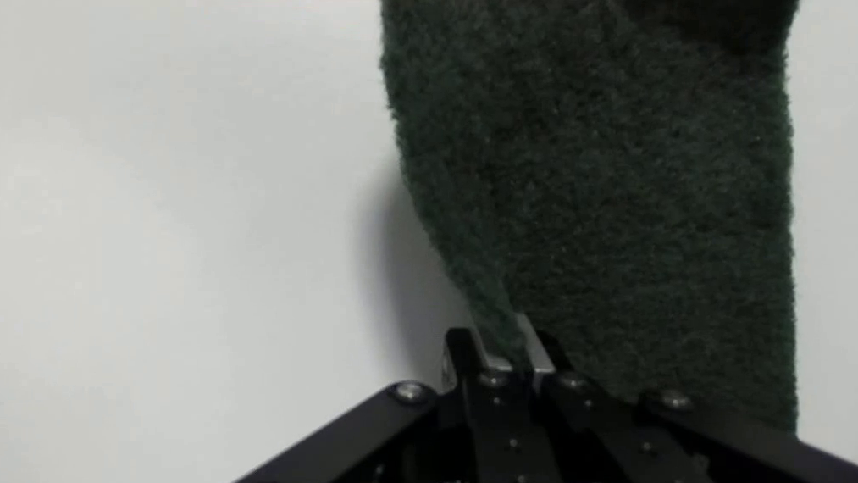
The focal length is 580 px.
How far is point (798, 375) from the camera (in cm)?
17.7
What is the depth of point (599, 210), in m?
0.155
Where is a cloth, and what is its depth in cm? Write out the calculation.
Position in the image: (637, 187)
Opposite edges: (417, 213), (791, 213)
Size in pixels = 791 − 417 = 374 px
Real size ≈ 9.9 cm
Distance from the camera = focal length × real size / size in pixels = 580 × 9.9 / 374 = 15.4 cm
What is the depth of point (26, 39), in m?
0.155
